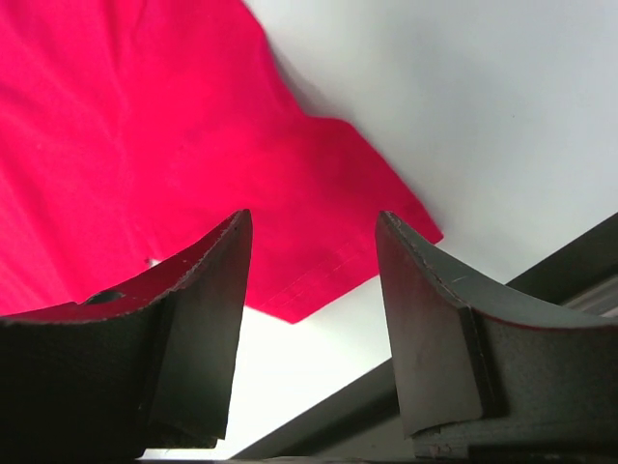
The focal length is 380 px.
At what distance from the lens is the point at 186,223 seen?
0.247 meters

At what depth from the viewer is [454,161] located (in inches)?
6.67

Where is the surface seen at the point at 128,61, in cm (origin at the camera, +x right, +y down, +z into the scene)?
(-11.1, -8.6, 23.1)

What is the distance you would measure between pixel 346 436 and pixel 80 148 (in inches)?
11.22

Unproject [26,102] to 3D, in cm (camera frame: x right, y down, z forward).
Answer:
(-22.0, -7.6, 29.1)

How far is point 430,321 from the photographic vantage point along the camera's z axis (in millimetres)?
86

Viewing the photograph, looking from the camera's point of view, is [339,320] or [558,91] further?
[339,320]

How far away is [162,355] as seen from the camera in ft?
0.238

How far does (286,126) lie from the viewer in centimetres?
19.2

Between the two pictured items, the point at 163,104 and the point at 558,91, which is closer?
the point at 558,91

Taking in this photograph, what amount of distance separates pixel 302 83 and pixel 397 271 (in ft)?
0.347

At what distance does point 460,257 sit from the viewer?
183mm

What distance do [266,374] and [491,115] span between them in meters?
0.225

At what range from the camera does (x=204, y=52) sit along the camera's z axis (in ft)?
0.660

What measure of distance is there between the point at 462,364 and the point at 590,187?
12.1 centimetres

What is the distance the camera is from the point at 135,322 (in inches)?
2.50

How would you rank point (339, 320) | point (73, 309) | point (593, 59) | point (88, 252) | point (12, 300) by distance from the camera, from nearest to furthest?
point (73, 309), point (593, 59), point (339, 320), point (88, 252), point (12, 300)

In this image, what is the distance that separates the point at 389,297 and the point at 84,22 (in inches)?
9.74

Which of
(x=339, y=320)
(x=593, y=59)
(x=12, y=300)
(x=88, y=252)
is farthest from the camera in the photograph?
(x=12, y=300)

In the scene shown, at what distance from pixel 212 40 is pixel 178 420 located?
0.176 metres

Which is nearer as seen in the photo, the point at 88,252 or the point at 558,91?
the point at 558,91

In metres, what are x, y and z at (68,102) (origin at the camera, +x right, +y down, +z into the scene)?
(-0.175, -0.072, 0.271)

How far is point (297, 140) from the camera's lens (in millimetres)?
191
